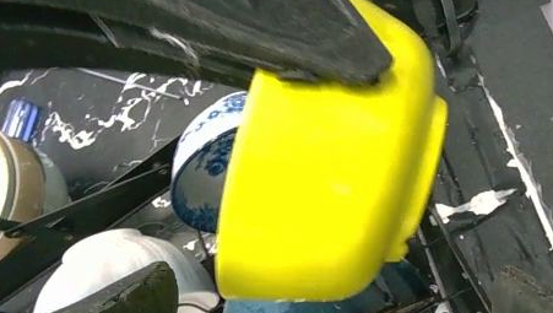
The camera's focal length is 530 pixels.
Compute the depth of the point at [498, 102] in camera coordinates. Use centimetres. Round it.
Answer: Around 35 cm.
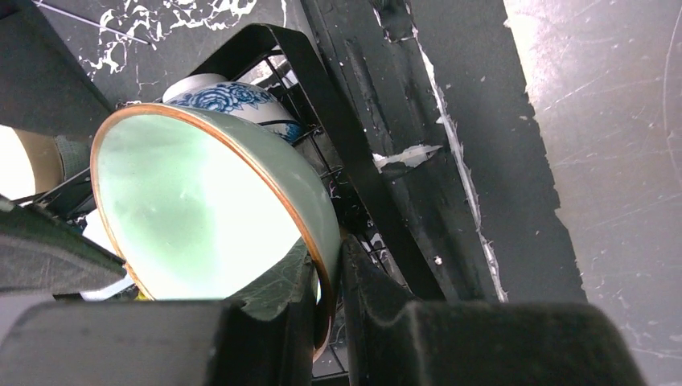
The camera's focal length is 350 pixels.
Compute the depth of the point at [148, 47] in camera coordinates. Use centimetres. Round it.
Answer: Around 33 cm.
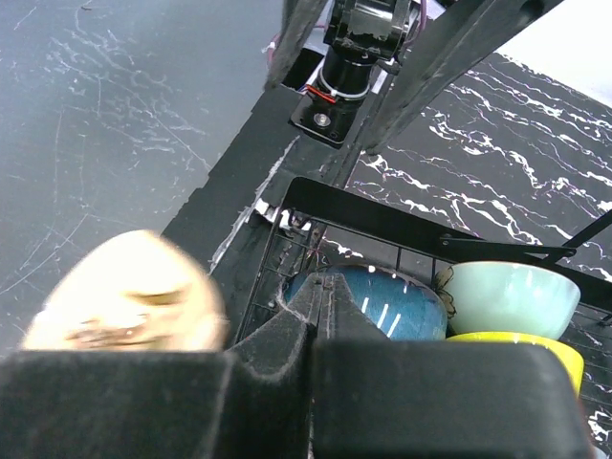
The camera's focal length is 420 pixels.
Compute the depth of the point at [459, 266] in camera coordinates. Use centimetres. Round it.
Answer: Around 32 cm.
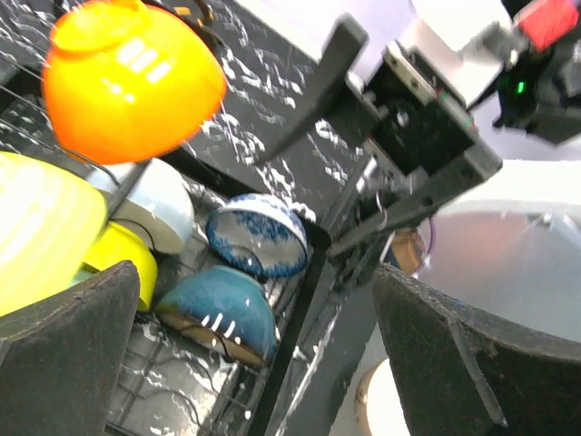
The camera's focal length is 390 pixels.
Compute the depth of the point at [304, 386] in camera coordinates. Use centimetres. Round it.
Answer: Around 46 cm.
